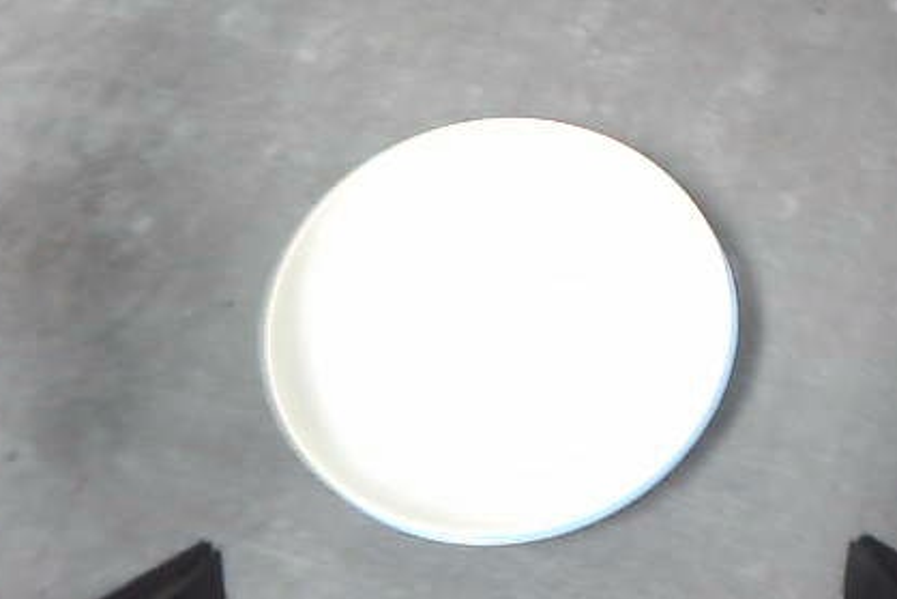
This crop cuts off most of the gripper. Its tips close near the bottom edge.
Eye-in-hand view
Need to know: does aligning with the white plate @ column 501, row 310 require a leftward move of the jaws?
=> yes
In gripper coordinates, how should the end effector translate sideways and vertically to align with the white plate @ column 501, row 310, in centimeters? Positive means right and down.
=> [-1.6, 7.8]
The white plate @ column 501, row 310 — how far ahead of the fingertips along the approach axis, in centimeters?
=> 31.9
